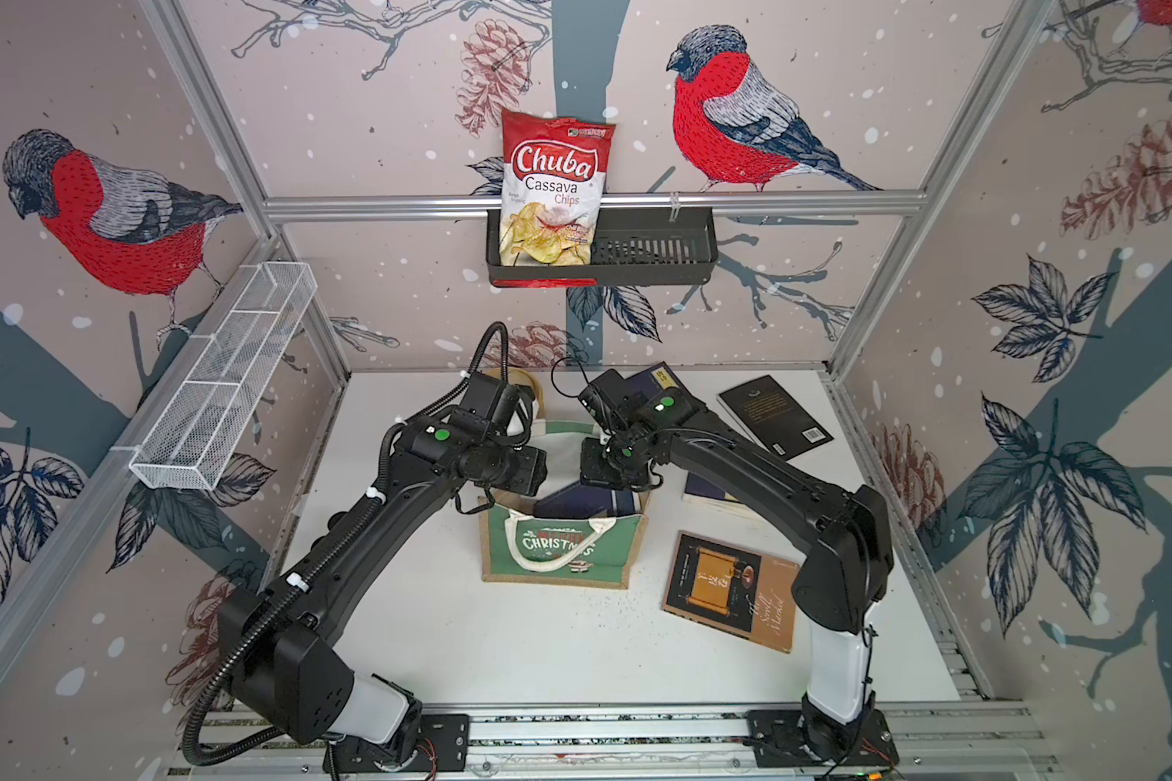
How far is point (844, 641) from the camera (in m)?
0.54
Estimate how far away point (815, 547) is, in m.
0.47
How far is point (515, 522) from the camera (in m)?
0.73
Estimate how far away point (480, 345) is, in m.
0.63
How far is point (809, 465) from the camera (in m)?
1.06
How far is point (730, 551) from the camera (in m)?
0.92
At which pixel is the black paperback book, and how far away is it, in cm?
(763, 400), 115.0 cm
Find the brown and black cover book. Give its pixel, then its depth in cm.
(728, 587), 87.8 cm
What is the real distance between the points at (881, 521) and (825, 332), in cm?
82.1
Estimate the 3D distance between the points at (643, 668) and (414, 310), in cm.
84.6
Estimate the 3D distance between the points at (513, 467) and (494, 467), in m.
0.04
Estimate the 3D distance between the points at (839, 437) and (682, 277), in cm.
50.6
